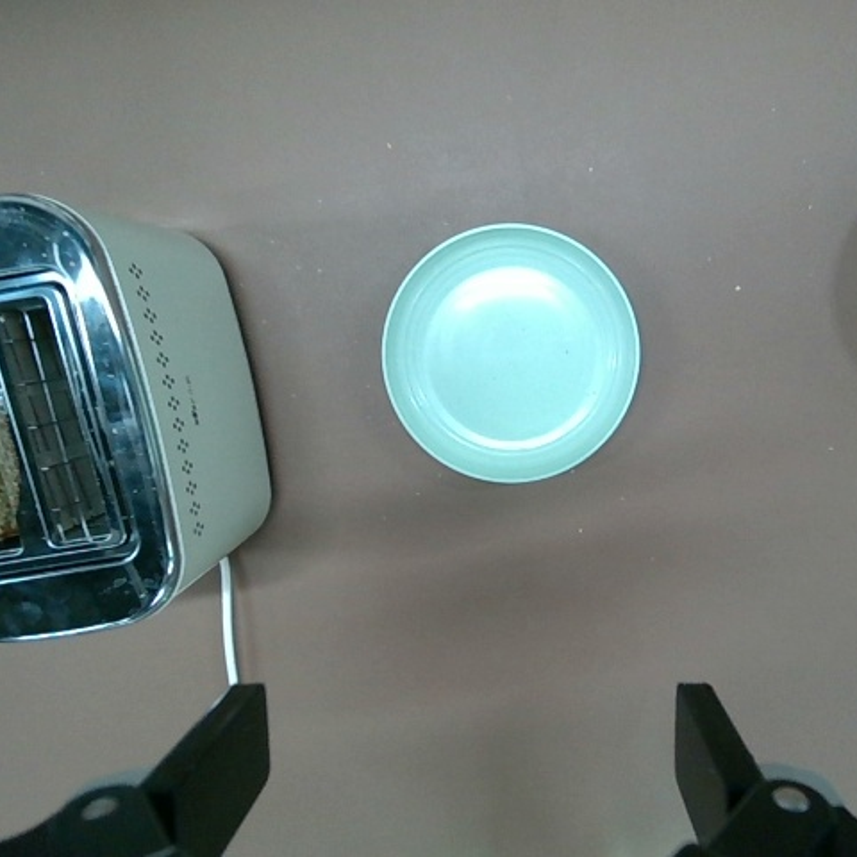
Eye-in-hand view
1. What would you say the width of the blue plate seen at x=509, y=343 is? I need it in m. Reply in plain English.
I'd put it at 0.199 metres.
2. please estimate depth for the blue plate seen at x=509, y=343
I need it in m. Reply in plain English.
0.552 metres from the camera.
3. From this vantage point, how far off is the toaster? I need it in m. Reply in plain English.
About 0.373 metres.
